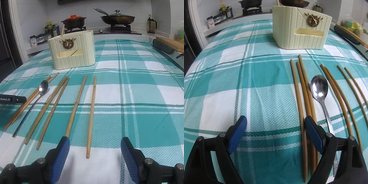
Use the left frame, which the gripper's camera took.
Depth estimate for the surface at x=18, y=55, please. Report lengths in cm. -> 83.7
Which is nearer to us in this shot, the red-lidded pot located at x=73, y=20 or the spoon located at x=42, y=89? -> spoon
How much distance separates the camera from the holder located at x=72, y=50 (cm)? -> 37.3
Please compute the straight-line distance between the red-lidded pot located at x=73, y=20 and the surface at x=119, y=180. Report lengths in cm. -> 113.5
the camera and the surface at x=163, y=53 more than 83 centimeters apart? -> No
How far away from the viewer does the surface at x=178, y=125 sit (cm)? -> 15.4
